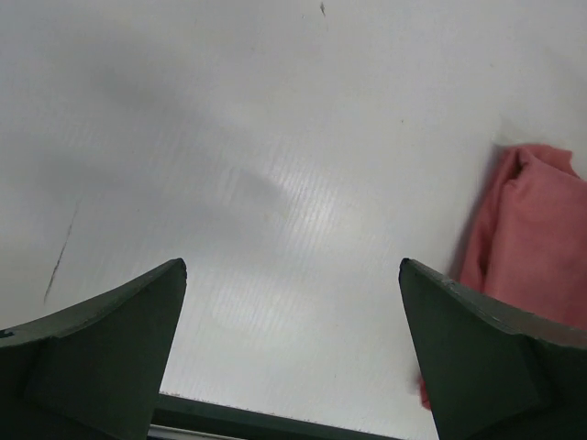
In camera coordinates, the spot at [229, 418] has a depth of 26.2 cm.
In camera coordinates, the spot at [254, 101] has a depth of 21.8 cm.
In camera coordinates, the spot at [403, 27] has a depth of 23.3 cm.
